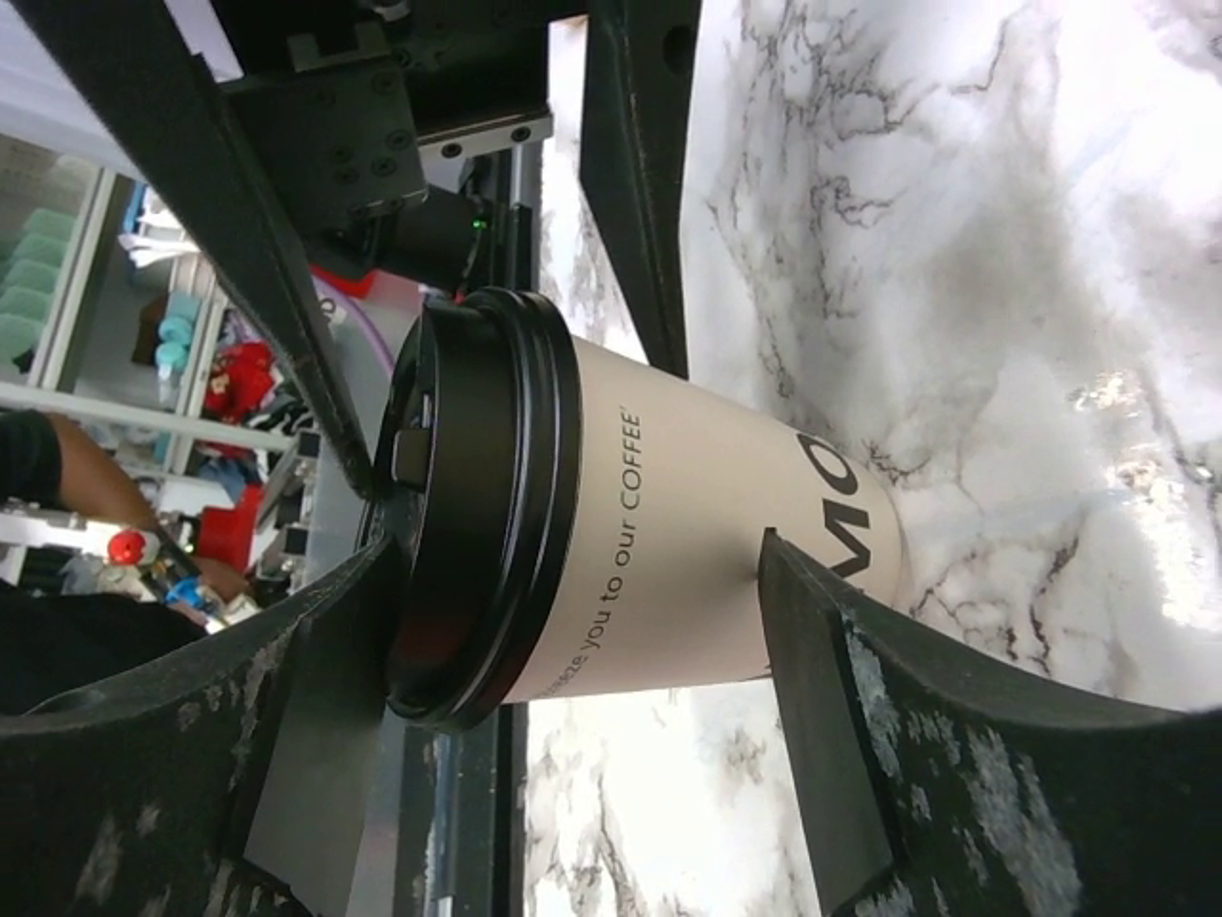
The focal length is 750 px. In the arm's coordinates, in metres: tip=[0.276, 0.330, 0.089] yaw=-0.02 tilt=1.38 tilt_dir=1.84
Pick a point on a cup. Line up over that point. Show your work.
Cup: at (579, 505)
Where the gripper would land: (585, 561)
Error right in the picture ≈ 0.017 m
Error up in the picture ≈ 0.005 m
Picture right, in the arm's axes = (cos(yaw), sin(yaw)) = (cos(-0.02), sin(-0.02)) = (1.000, -0.020)
Picture up, in the arm's axes = (-sin(yaw), cos(yaw)) = (0.020, 1.000)
Move = error right * picture right + error up * picture up = 0.017 * (1.000, -0.020) + 0.005 * (0.020, 1.000) = (0.017, 0.005) m
New position = tip + move = (0.276, 0.330) + (0.017, 0.005) = (0.293, 0.335) m
Distance to move = sqrt(0.017^2 + 0.005^2) = 0.018 m
Already lined up (within 0.02 m)? 0.018 < 0.02, so yes
